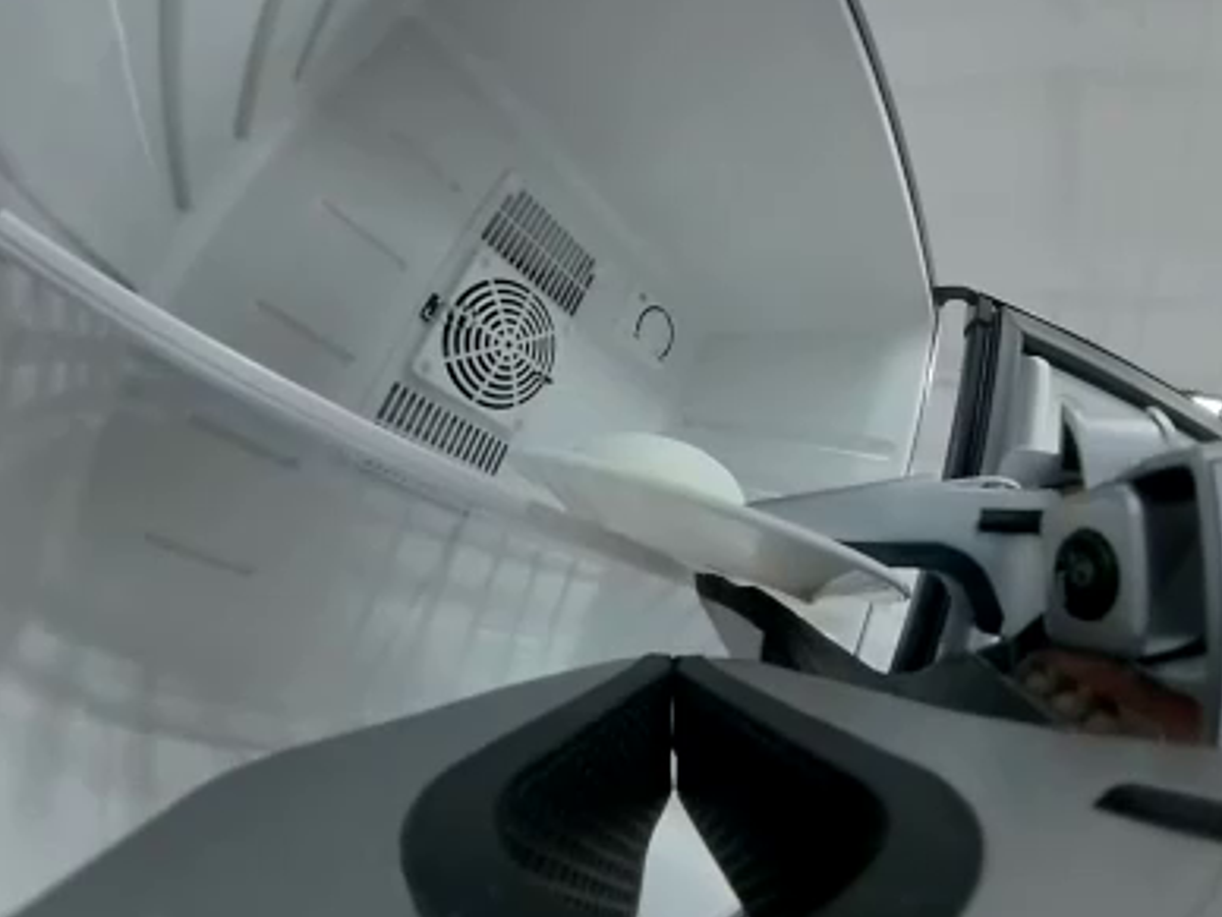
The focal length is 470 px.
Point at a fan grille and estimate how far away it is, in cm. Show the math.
Position in the image: (499, 338)
Endpoints: (499, 278), (499, 411)
Span in pixels = 411 - 278 = 133 px
Physical span ≈ 8.3 cm
Distance from the camera = focal length * physical span / span in pixels = 470 * 8.3 / 133 = 29.3 cm
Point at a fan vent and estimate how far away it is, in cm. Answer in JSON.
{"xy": [518, 231], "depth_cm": 28.8}
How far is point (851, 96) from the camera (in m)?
0.19
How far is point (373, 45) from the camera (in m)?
0.19
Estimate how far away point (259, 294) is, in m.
0.18
